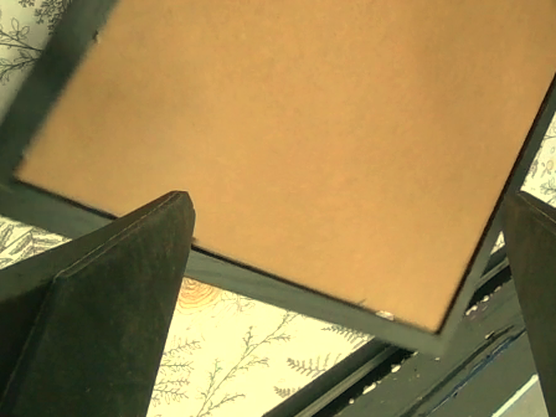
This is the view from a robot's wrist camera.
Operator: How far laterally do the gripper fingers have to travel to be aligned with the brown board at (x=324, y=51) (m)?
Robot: 0.018 to the left
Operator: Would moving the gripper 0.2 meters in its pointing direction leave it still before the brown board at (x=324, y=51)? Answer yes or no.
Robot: no
